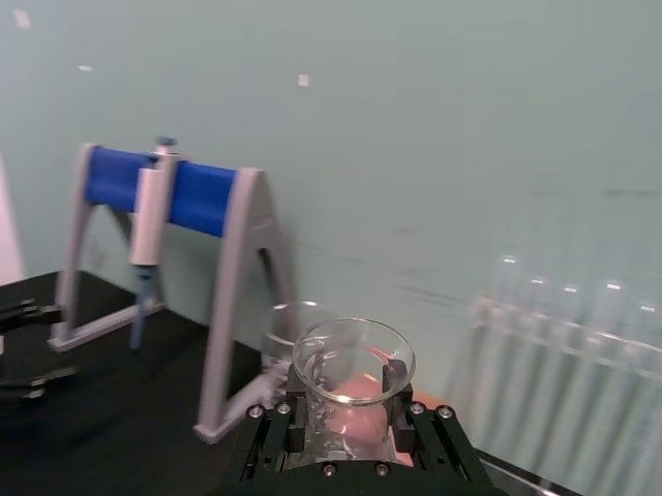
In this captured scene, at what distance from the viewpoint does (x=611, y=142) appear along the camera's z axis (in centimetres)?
30.4

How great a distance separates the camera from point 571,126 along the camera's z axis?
315 mm

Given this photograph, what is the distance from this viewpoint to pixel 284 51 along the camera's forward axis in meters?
0.440

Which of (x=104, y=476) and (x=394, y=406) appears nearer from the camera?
(x=394, y=406)

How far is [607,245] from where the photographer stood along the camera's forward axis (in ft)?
1.056

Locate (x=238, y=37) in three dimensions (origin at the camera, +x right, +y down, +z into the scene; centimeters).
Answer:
(-10.4, -24.4, 46.9)

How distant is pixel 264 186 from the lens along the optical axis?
40.0cm

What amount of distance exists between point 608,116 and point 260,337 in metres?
0.468

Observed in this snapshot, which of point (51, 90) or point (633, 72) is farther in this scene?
point (51, 90)

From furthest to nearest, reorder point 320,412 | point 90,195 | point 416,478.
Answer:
point 90,195 → point 320,412 → point 416,478

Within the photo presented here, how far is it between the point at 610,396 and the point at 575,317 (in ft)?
0.245

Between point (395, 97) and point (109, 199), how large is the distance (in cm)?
36.6

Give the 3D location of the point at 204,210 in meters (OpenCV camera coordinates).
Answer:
(-0.128, -0.039, 0.421)

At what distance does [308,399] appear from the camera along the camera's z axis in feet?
0.473

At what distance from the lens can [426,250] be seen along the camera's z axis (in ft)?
1.341

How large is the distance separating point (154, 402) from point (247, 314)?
16.3 centimetres

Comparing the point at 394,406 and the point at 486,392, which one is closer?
the point at 394,406

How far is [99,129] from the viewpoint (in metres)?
0.664

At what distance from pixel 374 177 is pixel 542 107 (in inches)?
6.35

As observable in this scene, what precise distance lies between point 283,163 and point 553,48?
287 mm

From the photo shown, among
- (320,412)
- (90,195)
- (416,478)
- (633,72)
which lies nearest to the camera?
(416,478)

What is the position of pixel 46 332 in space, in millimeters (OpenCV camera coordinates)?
(-414, 123, 591)

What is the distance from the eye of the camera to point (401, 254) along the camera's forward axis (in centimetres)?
42.6
